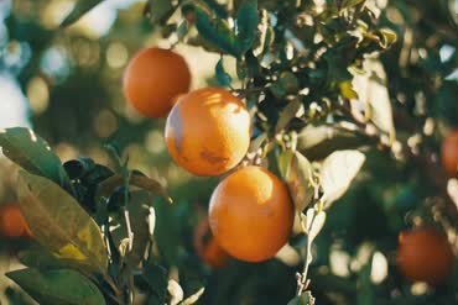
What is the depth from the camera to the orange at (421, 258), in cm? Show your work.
Edge pixels: (396, 256), (453, 256)
True size across the view: about 6.4 cm
Size in the image = 453 - 396 = 57 px
Focal length: about 1230 px
Distance = focal length * true size / size in the image = 1230 * 6.4 / 57 = 138.1 cm
